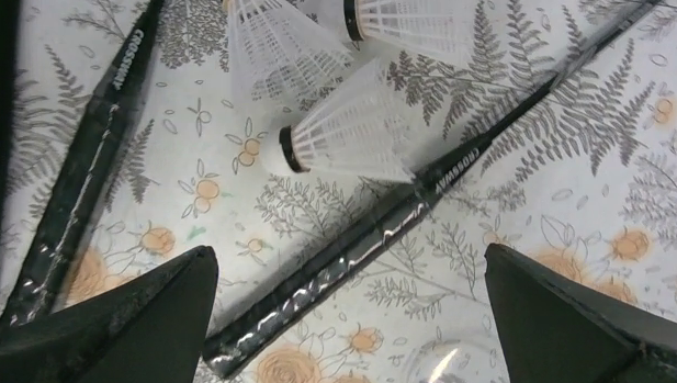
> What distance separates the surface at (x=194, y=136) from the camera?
Relative to the camera, the surface at (x=194, y=136) sits at a depth of 27.3 cm.
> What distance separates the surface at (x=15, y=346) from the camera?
Relative to the camera, the surface at (x=15, y=346) sits at a depth of 7.3 cm.
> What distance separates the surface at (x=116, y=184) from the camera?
Relative to the camera, the surface at (x=116, y=184) sits at a depth of 27.9 cm.
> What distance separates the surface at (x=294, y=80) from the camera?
Relative to the camera, the surface at (x=294, y=80) sits at a depth of 26.6 cm.
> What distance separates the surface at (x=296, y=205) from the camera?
Relative to the camera, the surface at (x=296, y=205) sits at a depth of 27.9 cm.
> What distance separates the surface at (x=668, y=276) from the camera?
Relative to the camera, the surface at (x=668, y=276) sits at a depth of 28.5 cm.
